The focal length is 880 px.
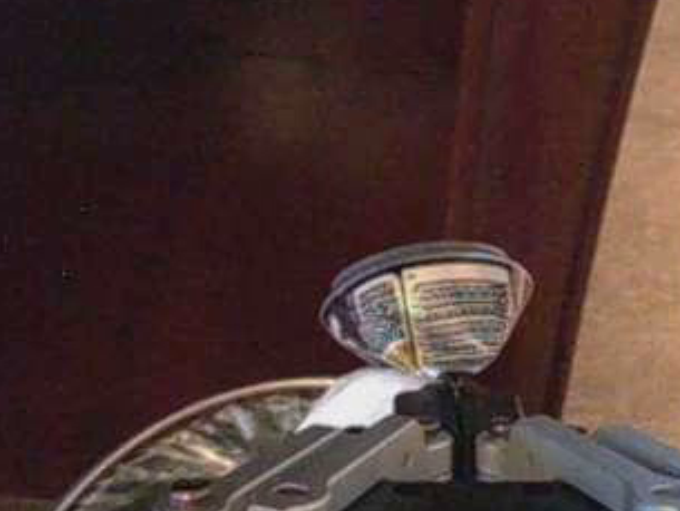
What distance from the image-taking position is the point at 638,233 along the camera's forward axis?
77.4 centimetres

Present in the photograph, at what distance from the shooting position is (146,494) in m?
0.363

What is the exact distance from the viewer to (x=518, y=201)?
1.212 ft

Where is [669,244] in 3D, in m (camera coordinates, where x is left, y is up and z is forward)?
(-0.297, 0.010, 0.763)

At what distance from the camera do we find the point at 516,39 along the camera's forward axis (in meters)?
0.314

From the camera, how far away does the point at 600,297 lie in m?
0.731

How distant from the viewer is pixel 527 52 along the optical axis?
12.51 inches

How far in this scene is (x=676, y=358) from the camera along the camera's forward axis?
2.264 ft

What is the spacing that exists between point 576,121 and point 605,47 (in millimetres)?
35

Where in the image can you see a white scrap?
(353, 402)

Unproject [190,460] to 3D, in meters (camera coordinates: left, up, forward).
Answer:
(0.060, -0.083, 0.364)

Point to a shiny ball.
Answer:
[429,306]

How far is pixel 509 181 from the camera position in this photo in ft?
1.192
